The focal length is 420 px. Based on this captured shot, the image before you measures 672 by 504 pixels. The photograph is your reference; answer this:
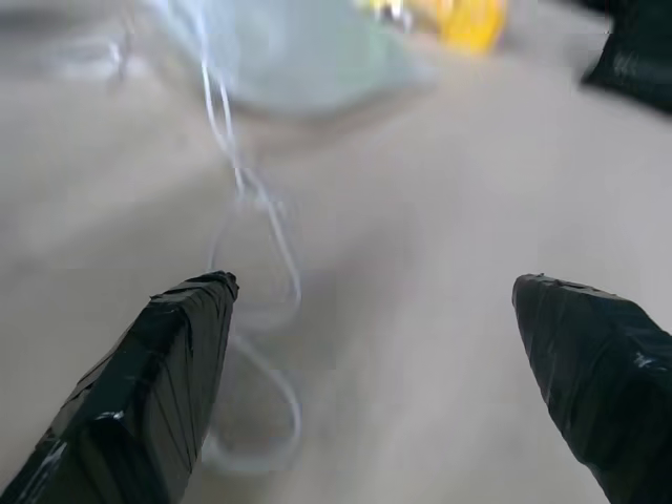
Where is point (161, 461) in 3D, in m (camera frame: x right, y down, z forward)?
(-0.026, 0.032, 0.062)

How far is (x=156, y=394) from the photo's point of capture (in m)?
0.060

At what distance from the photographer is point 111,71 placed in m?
0.310

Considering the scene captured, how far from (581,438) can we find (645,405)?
17mm

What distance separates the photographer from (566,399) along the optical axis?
77 millimetres

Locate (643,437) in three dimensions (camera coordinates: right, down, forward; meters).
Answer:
(0.046, 0.027, 0.060)

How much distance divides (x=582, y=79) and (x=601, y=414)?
46.2cm

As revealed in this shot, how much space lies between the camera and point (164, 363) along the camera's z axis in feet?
0.204

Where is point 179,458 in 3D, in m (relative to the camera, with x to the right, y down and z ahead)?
(-0.025, 0.034, 0.068)

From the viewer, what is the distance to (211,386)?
85mm

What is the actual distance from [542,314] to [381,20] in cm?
43.3

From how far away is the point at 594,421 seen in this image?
2.75 inches

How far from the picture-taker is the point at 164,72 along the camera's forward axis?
316 millimetres

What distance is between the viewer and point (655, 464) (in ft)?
0.199

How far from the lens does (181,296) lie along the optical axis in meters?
0.080

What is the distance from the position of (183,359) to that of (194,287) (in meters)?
0.021

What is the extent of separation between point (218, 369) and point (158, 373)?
0.103 ft
